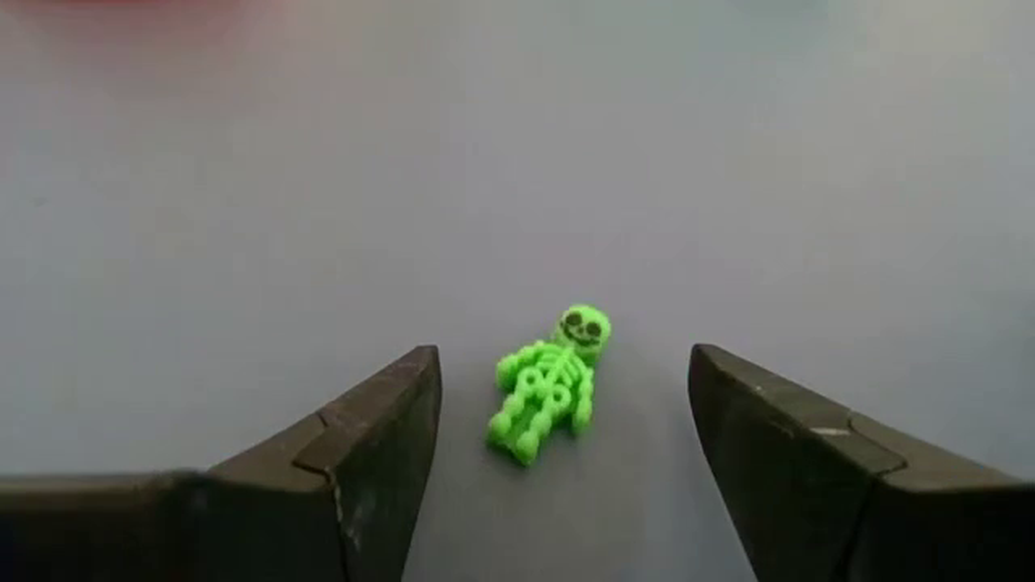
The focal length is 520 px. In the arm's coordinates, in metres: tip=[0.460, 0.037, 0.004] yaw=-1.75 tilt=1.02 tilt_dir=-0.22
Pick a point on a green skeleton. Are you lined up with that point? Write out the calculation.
Green skeleton: at (550, 393)
Where the gripper would land, going straight down: (566, 378)
Error right in the picture ≈ -0.003 m
Error up in the picture ≈ -0.005 m
Picture right, in the arm's axes = (cos(yaw), sin(yaw)) = (cos(-1.75), sin(-1.75)) = (-0.178, -0.984)
Picture up, in the arm's axes = (-sin(yaw), cos(yaw)) = (0.984, -0.178)
Move = error right × picture right + error up × picture up = -0.003 × (-0.178, -0.984) + (-0.005) × (0.984, -0.178) = (-0.004, 0.004) m
Target = tip + move = (0.460, 0.037) + (-0.004, 0.004) = (0.456, 0.041) m
Length of the move = √((-0.004)² + 0.004²) = 0.006 m
Lined up (within 0.02 m)? 0.006 < 0.02, so yes
